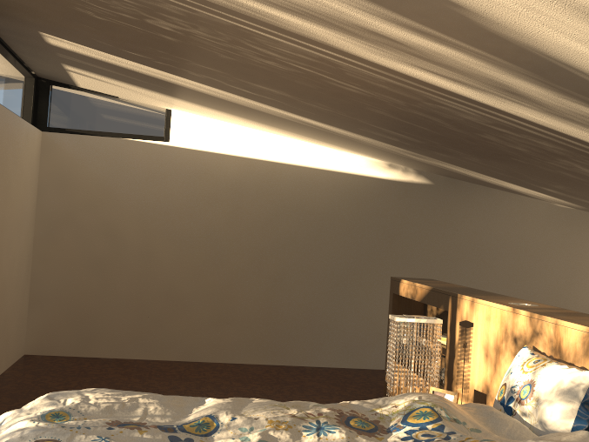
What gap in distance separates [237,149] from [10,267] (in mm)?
2250

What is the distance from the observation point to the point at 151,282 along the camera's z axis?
275 inches

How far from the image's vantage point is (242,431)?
2.51m

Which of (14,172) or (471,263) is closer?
(14,172)

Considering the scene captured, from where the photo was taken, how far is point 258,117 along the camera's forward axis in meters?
6.41

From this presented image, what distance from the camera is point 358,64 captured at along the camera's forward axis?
399cm

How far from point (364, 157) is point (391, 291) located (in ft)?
7.03

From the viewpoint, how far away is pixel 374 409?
2853mm

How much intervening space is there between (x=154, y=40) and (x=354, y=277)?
3.48m

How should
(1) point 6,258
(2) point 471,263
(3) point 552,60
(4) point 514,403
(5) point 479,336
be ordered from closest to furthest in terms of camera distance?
(4) point 514,403, (3) point 552,60, (5) point 479,336, (1) point 6,258, (2) point 471,263

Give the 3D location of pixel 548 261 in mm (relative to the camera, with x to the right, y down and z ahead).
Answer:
(2487, 395, 7531)

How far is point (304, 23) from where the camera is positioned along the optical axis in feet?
11.4

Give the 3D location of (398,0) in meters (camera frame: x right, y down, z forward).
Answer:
(0.40, -0.84, 2.92)

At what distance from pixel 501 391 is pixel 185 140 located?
181 inches

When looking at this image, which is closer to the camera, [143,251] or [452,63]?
[452,63]

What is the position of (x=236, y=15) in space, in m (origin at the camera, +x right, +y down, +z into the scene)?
(-0.27, -0.97, 3.60)

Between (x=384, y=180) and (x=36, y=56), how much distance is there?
328cm

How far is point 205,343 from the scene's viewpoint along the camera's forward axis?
277 inches

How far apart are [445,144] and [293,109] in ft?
3.82

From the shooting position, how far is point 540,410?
107 inches

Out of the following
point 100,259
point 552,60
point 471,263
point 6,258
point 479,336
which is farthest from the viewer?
point 471,263

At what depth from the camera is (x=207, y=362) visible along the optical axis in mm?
7042

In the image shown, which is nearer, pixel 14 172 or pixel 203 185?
pixel 14 172
